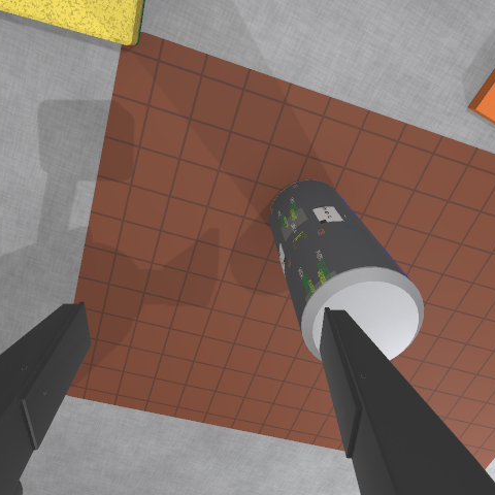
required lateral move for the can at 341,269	right
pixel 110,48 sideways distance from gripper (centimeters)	7 left
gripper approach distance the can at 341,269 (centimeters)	5
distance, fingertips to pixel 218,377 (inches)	10
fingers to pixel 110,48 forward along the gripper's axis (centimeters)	17
